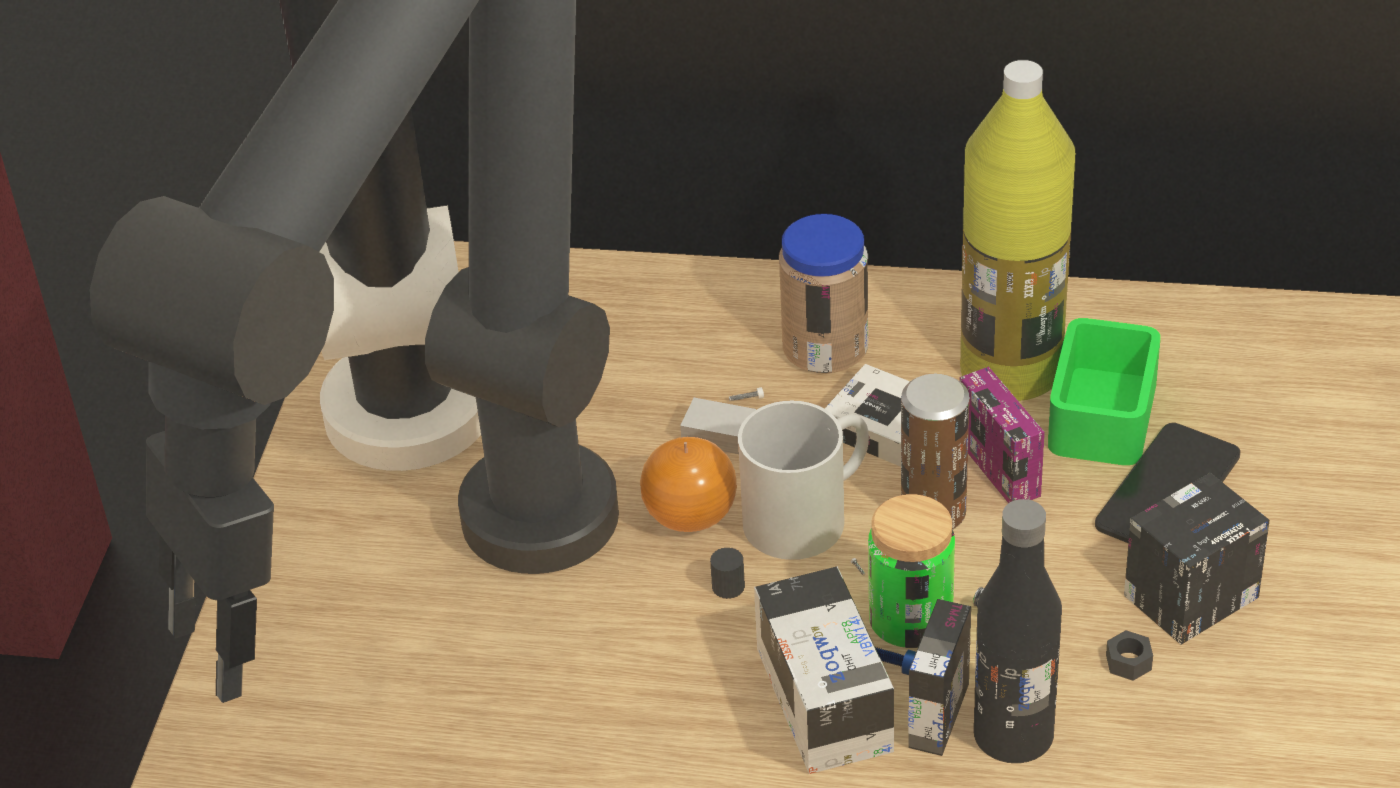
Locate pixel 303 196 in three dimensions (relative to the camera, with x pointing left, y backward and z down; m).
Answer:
(0.240, -1.569, -0.119)

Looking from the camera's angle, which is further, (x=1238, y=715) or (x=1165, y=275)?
(x=1165, y=275)

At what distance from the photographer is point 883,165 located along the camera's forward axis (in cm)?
251.7

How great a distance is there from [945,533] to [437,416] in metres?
0.477

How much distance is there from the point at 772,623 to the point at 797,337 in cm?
36.2

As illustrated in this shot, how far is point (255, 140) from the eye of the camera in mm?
1586

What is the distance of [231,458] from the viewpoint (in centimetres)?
160.7

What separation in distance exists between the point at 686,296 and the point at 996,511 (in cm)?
38.2

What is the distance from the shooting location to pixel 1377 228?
2.478 meters

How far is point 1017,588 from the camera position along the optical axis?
1.813 m

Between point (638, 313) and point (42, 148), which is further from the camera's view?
point (42, 148)

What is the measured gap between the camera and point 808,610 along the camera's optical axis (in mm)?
1946

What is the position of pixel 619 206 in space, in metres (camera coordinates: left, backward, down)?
(0.081, -2.602, -0.188)

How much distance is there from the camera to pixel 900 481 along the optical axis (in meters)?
2.145

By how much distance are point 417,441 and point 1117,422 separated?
1.896ft

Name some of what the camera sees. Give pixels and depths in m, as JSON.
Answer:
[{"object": "bolt", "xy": [897, 658], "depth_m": 1.985}, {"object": "bottle", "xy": [1018, 644], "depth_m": 1.833}]

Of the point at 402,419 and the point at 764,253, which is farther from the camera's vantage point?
the point at 764,253

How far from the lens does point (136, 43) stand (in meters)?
4.328
